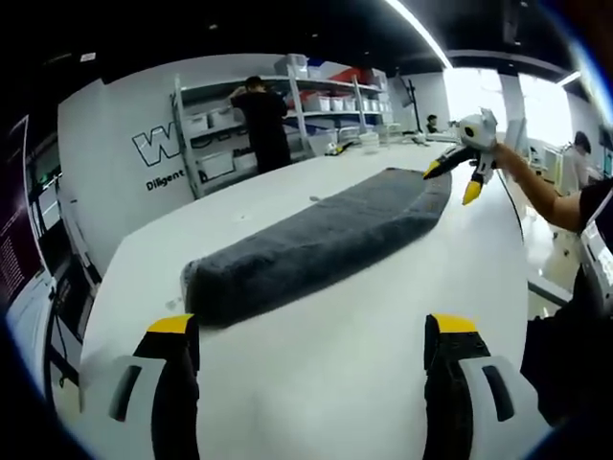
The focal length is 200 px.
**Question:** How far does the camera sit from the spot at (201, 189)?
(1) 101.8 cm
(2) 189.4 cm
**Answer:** 2

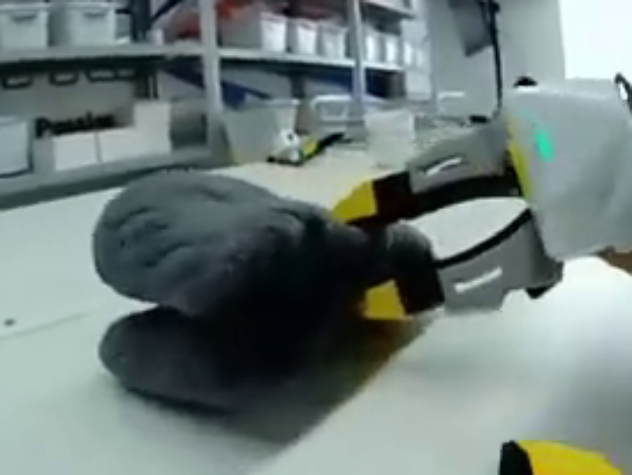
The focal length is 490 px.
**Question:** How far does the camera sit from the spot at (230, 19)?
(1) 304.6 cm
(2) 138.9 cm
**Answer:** 1

